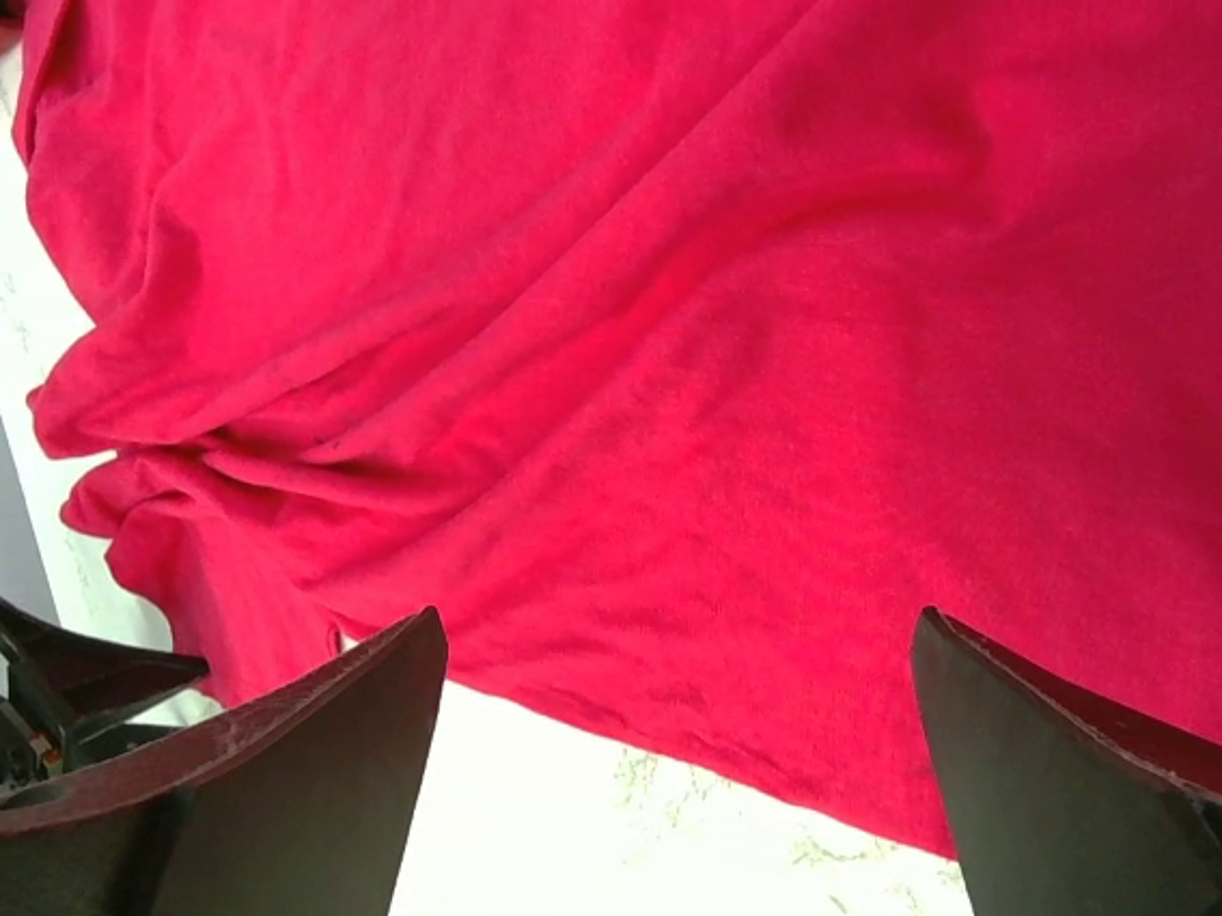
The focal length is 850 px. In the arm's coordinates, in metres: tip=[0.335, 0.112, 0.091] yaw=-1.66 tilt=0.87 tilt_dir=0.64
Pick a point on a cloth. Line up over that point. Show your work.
Cloth: pixel (677, 343)
Going straight down, the gripper lands at: (872, 538)
Error right in the image ≈ -0.050 m
Error up in the image ≈ 0.046 m
Image right, in the arm's axes = (cos(yaw), sin(yaw)) = (cos(-1.66), sin(-1.66)) = (-0.089, -0.996)
Image up, in the arm's axes = (-sin(yaw), cos(yaw)) = (0.996, -0.089)
Move = error right · image right + error up · image up = -0.050 · (-0.089, -0.996) + 0.046 · (0.996, -0.089) = (0.050, 0.046) m
Target = tip + move = (0.335, 0.112) + (0.050, 0.046) = (0.385, 0.158) m
Distance to move = √(0.050² + 0.046²) = 0.068 m
Lined up already (within 0.02 m)? 0.068 ≥ 0.02, so no
